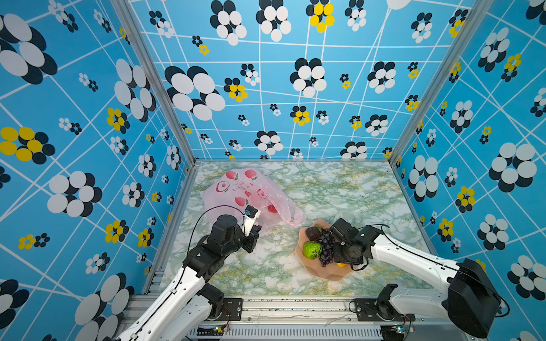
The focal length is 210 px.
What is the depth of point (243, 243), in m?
0.659
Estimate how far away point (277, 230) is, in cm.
95.2
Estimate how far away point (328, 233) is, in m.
0.871
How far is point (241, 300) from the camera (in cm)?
77.0
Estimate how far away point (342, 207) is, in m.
1.034
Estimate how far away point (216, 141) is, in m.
1.170
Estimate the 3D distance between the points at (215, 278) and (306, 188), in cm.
59.3
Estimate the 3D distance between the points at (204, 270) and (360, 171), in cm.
96.4
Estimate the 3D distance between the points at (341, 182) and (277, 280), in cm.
60.1
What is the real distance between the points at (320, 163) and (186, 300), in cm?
93.8
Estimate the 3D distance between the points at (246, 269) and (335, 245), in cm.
36.6
